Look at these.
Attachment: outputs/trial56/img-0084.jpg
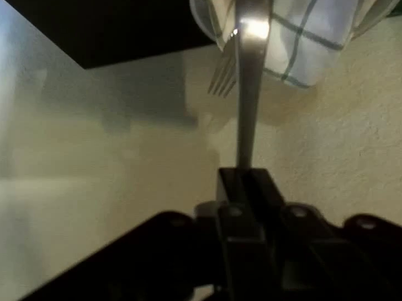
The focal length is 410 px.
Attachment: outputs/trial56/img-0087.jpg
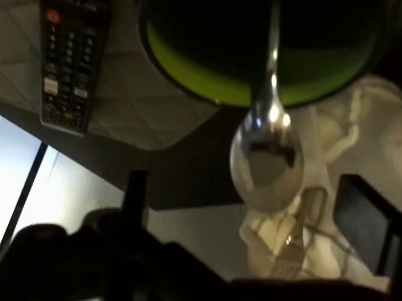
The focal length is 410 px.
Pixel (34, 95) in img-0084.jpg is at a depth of 69 centimetres.
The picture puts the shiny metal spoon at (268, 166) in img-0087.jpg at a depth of 19 centimetres.
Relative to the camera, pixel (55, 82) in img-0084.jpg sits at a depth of 67 centimetres.
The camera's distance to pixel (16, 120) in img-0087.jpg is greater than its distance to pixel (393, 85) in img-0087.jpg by 17 centimetres.
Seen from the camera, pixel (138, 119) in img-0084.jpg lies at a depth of 55 centimetres.
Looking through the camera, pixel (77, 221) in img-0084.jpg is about 52 centimetres away.
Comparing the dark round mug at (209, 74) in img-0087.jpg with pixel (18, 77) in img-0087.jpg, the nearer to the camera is the dark round mug at (209, 74) in img-0087.jpg.
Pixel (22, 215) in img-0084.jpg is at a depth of 57 centimetres.
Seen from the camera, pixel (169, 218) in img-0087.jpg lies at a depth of 68 centimetres.
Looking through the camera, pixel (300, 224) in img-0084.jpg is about 13 centimetres away.
